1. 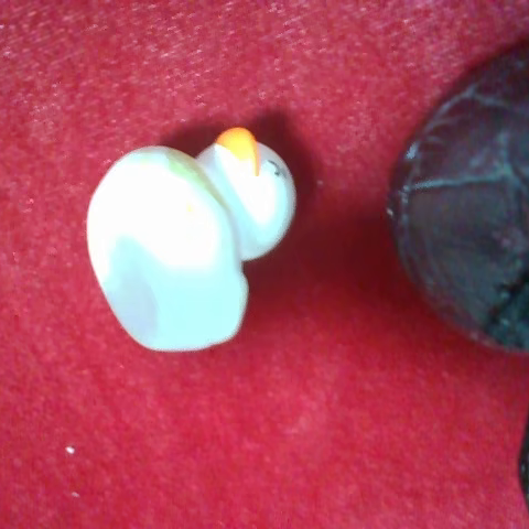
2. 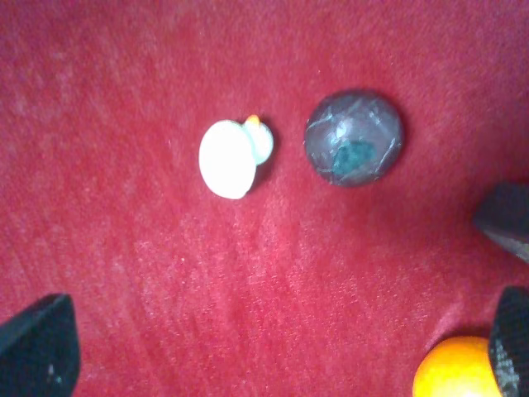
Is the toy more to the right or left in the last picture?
right
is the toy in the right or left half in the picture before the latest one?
left
